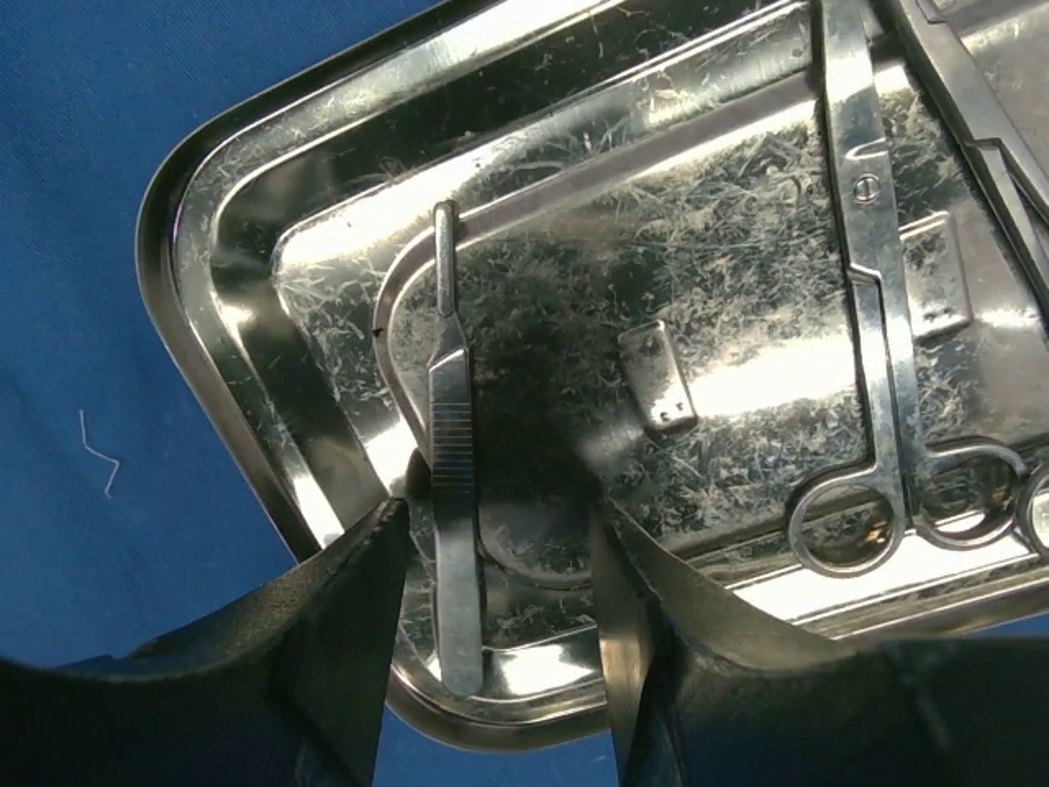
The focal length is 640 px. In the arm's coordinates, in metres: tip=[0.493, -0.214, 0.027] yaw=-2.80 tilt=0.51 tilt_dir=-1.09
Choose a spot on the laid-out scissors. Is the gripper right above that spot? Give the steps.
Laid-out scissors: pixel (902, 468)
Where the gripper would land: (499, 504)
Error right in the image ≈ 0.089 m
Error up in the image ≈ 0.013 m
Image right, in the arm's axes = (cos(yaw), sin(yaw)) = (cos(-2.80), sin(-2.80)) = (-0.942, -0.335)
Image up, in the arm's axes = (-sin(yaw), cos(yaw)) = (0.335, -0.942)
Move = error right × image right + error up × image up = 0.089 × (-0.942, -0.335) + 0.013 × (0.335, -0.942) = (-0.079, -0.042) m
Target = tip + move = (0.493, -0.214) + (-0.079, -0.042) = (0.414, -0.256) m
Length of the move = √((-0.079)² + (-0.042)²) = 0.089 m
Lined up (within 0.02 m)? 0.089 ≥ 0.02, so no
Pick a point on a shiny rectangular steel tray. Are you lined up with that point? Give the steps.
Shiny rectangular steel tray: pixel (625, 148)
Where the gripper would land: (499, 504)
Error right in the image ≈ 0.023 m
Error up in the image ≈ 0.078 m
Image right, in the arm's axes = (cos(yaw), sin(yaw)) = (cos(-2.80), sin(-2.80)) = (-0.942, -0.335)
Image up, in the arm's axes = (-sin(yaw), cos(yaw)) = (0.335, -0.942)
Move = error right × image right + error up × image up = 0.023 × (-0.942, -0.335) + 0.078 × (0.335, -0.942) = (0.004, -0.081) m
Target = tip + move = (0.493, -0.214) + (0.004, -0.081) = (0.497, -0.295) m
Length of the move = √(0.004² + (-0.081)²) = 0.081 m
Lined up (within 0.02 m)? 0.081 ≥ 0.02, so no
